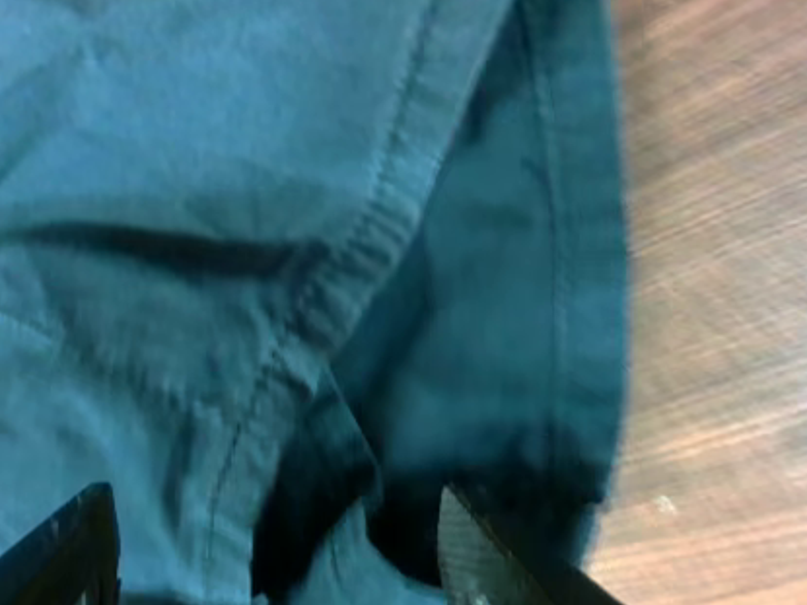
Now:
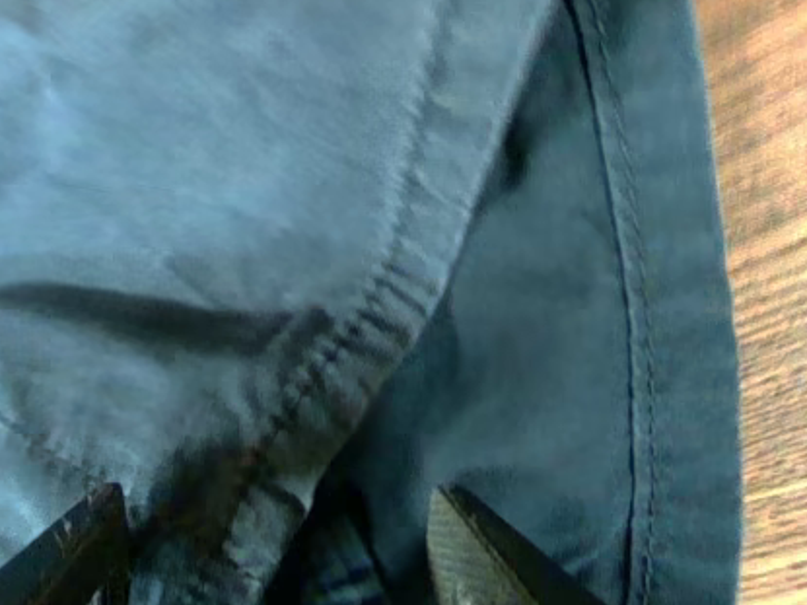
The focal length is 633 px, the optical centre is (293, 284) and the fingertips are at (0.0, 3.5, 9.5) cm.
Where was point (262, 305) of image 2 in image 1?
[270, 238]
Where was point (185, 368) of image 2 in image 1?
[211, 289]
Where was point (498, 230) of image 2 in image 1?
[462, 175]
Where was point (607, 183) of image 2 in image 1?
[543, 140]
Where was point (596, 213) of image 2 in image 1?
[534, 162]
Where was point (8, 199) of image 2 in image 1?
[41, 152]
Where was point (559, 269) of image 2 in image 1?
[507, 205]
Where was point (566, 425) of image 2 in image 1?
[509, 323]
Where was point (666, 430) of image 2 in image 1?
[581, 326]
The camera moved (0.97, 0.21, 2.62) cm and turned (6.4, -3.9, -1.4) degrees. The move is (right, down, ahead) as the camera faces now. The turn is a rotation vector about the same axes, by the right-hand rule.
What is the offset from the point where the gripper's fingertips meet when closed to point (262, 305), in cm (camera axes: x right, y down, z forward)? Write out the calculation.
Match in image 1: (270, 238)
Lens distortion: small
Without the rotation = (270, 238) rotated by (-6.4, 3.9, 1.4) degrees = (313, 309)
Disparity in x = 313 - 262 = 51 px
Pixels from centre = 313 - 293 = 20 px
Depth = (focal length · move right - pixels from centre · move ahead) / disparity = (633 · 0.97 - 20 · 2.62) / 51 = (614.01 - 52.4) / 51 = 561.61 / 51 = 11.0 cm
Right of the camera = (x - centre x) · depth / focal length = (262 - 293) · 11.0 / 633 = -0.5 cm
Down from the camera = (y - centre y) · depth / focal length = (305 - 284) · 11.0 / 633 = 0.4 cm
From the fingertips = (right, down, depth) - fingertips = (-0.5, 0.4, 11.0) - (0.0, 3.5, 9.5) = (-0.5, -3.1, 1.5) cm
Between the fingers? no
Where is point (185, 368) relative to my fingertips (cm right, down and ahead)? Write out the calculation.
Match in image 1: (211, 289)
Lens distortion: small
Without the rotation = (211, 289) rotated by (-6.4, 3.9, 1.4) degrees = (253, 358)
Disparity in x = 253 - 185 = 68 px
Pixels from centre = 253 - 293 = -40 px
Depth = (focal length · move right - pixels from centre · move ahead) / disparity = (633 · 0.97 - (-40) · 2.62) / 68 = (614.01 - (-104.8)) / 68 = 718.81 / 68 = 10.6 cm
Right of the camera = (x - centre x) · depth / focal length = (185 - 293) · 10.6 / 633 = -1.8 cm
Down from the camera = (y - centre y) · depth / focal length = (368 - 284) · 10.6 / 633 = 1.4 cm
From the fingertips = (right, down, depth) - fingertips = (-1.8, 1.4, 10.6) - (0.0, 3.5, 9.5) = (-1.8, -2.1, 1.1) cm
Between the fingers? no
